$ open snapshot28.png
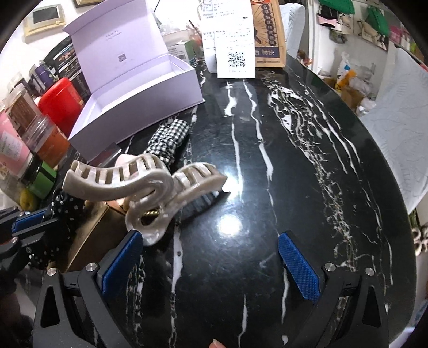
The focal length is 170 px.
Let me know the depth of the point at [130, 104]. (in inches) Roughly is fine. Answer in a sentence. Seen from the camera, the point at [130, 104] lies at a depth of 8 in.
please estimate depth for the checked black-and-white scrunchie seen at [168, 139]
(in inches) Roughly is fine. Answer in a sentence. In camera coordinates, the checked black-and-white scrunchie seen at [168, 139] has a depth of 7 in.
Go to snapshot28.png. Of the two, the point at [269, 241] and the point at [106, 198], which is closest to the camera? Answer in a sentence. Of the point at [106, 198] and the point at [269, 241], the one nearer the lens is the point at [106, 198].
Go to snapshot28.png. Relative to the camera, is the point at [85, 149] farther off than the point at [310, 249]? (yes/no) Yes
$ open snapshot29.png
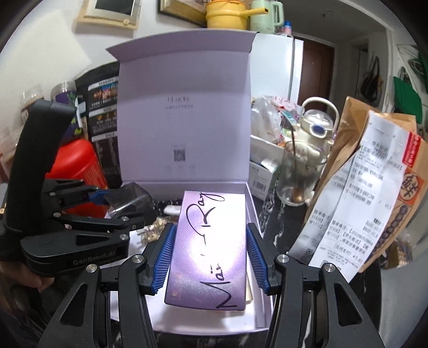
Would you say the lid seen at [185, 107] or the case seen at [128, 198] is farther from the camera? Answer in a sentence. Measured from the camera, the farther of the lid seen at [185, 107] and the case seen at [128, 198] is the lid.
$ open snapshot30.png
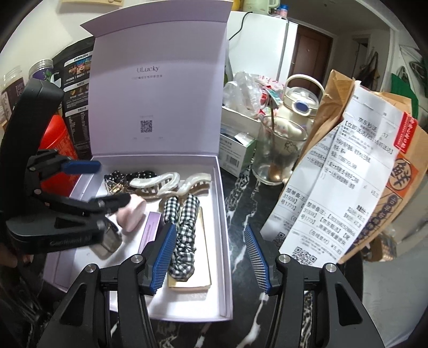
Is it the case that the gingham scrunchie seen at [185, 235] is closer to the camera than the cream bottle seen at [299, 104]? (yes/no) Yes
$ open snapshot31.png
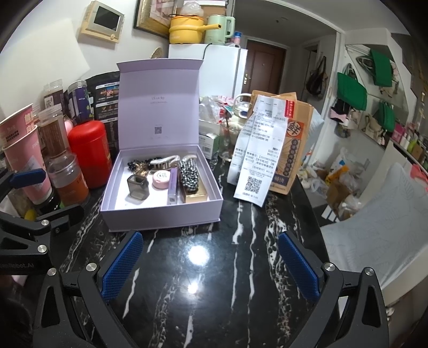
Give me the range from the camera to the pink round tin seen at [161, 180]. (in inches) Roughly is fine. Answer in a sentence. The z-distance from the camera to the pink round tin seen at [161, 180] is 15 in.
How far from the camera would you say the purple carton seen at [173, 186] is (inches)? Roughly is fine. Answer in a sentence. The distance from the camera to the purple carton seen at [173, 186] is 12 in.
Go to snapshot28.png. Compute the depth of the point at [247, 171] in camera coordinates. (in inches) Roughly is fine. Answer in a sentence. The range from the camera to the point at [247, 171] is 6 in.
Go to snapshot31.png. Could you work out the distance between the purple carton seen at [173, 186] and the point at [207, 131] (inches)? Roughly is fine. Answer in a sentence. A string stretched from the purple carton seen at [173, 186] to the point at [207, 131] would measure 10 in.
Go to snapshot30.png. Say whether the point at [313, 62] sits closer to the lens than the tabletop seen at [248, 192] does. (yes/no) No
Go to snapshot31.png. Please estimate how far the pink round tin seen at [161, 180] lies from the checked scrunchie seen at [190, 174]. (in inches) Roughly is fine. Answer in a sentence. Between the pink round tin seen at [161, 180] and the checked scrunchie seen at [190, 174], the distance is 3 in.
